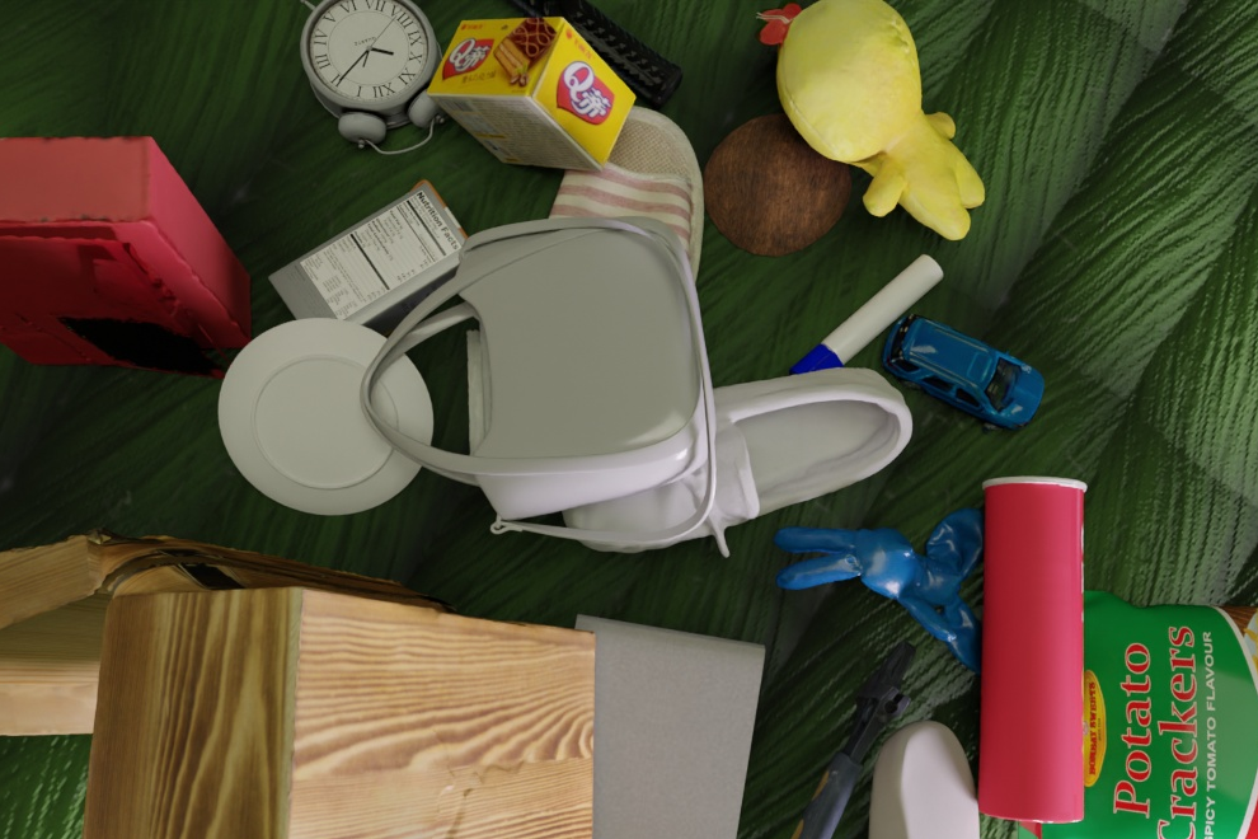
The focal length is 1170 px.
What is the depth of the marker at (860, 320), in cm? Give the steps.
Opposite edges: (801, 374), (934, 259)
Physical span parallel to the image plane ~ 12.7 cm
Span in pixels = sqrt((934 - 801)**2 + (374 - 259)**2) = 176 px
Depth = focal length * physical span / span in pixels = 1170 * 12.7 / 176 = 84.4 cm
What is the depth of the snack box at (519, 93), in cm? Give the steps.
Opposite edges: (428, 93), (635, 95)
Physical span parallel to the image plane ~ 13.8 cm
Span in pixels = sqrt((635 - 428)**2 + (95 - 93)**2) = 207 px
Depth = focal length * physical span / span in pixels = 1170 * 13.8 / 207 = 78.0 cm
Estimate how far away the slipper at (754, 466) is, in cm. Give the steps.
Opposite edges: (580, 530), (895, 387)
Physical span parallel to the image plane ~ 23.3 cm
Span in pixels = sqrt((895 - 580)**2 + (530 - 387)**2) = 346 px
Depth = focal length * physical span / span in pixels = 1170 * 23.3 / 346 = 78.8 cm
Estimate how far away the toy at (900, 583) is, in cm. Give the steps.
Opposite edges: (775, 542), (983, 542)
Physical span parallel to the image plane ~ 14.2 cm
Span in pixels = 983 - 775 = 208 px
Depth = focal length * physical span / span in pixels = 1170 * 14.2 / 208 = 79.9 cm
